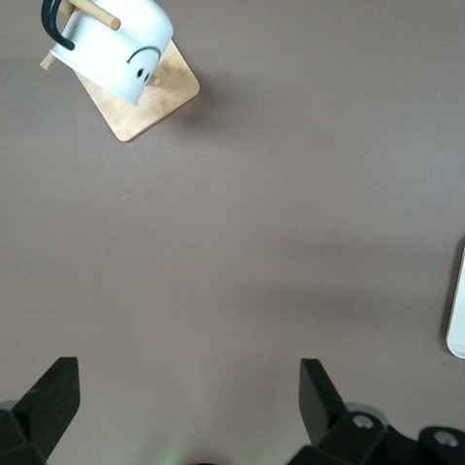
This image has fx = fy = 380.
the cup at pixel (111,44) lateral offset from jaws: left by 0.077m
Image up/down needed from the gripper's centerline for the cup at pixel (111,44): up
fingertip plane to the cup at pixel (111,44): 0.173m
